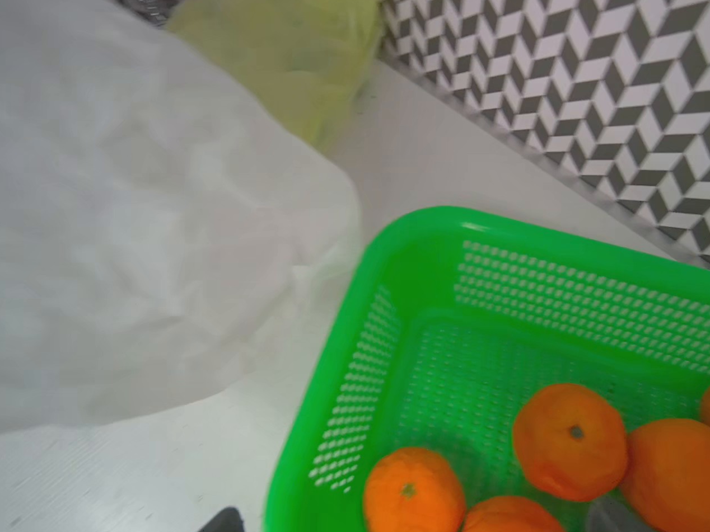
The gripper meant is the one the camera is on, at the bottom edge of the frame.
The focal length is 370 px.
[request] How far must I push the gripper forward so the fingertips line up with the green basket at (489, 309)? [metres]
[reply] It's 0.234 m.
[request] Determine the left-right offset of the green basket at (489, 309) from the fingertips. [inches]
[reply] 3.3 in right or so.
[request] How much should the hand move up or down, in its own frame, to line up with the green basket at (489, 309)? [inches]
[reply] Move the gripper 2.4 in down.
